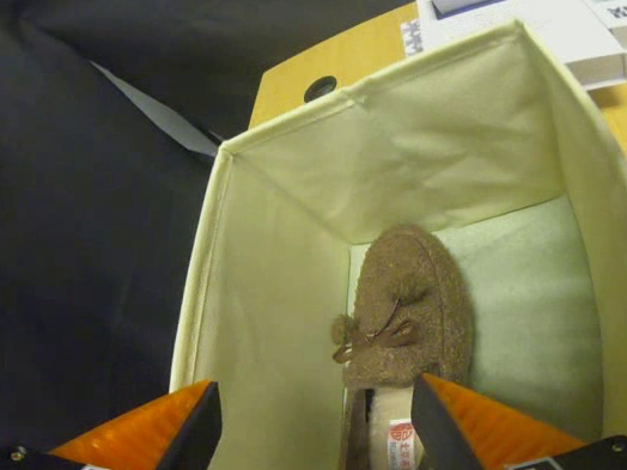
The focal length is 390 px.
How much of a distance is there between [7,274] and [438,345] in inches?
27.89

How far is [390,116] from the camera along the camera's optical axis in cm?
20.0

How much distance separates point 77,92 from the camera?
0.675 metres

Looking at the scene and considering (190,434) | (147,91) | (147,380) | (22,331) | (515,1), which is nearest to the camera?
(190,434)

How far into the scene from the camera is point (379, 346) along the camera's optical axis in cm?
24.4

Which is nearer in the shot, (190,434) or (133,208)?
(190,434)

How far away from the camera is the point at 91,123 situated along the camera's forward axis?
69.2 cm

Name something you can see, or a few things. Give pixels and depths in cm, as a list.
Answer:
- open cream fabric storage box (615, 182): 10.7 cm

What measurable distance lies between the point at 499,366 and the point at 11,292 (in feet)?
2.432

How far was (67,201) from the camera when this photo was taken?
0.650 metres

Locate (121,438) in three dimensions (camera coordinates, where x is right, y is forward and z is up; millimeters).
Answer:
(-57, 92, -70)

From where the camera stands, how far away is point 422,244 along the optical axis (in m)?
0.257

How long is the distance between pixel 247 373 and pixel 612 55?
348mm

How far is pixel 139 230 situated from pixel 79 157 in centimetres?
21.4

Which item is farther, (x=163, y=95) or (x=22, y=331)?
(x=163, y=95)

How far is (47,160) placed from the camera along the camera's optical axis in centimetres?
62.9

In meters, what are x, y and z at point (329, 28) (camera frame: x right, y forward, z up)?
(0.029, 0.627, 0.434)

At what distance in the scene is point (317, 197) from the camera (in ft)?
0.916
